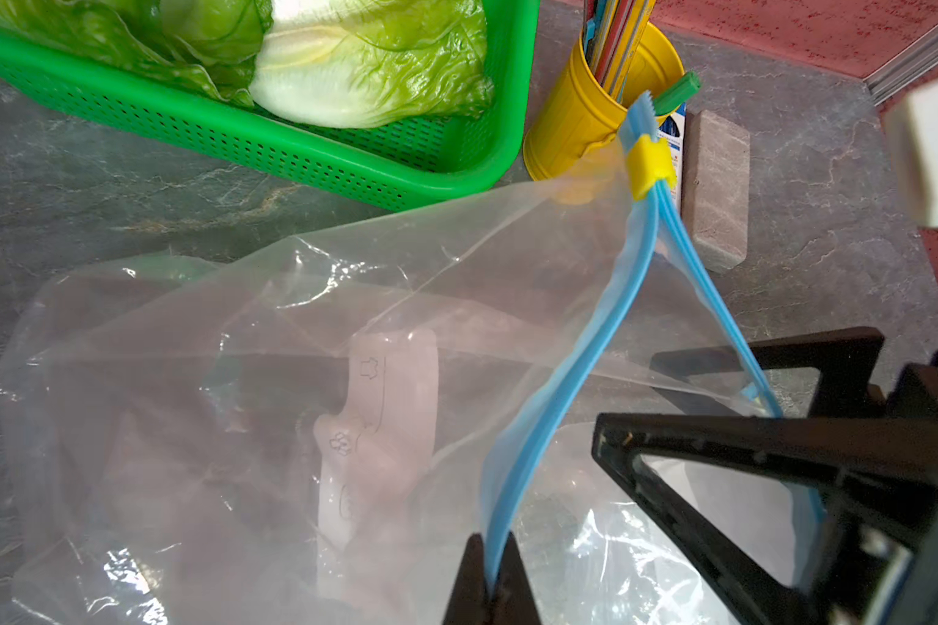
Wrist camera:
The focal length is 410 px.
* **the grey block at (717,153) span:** 168 mm
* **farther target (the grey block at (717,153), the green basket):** the grey block
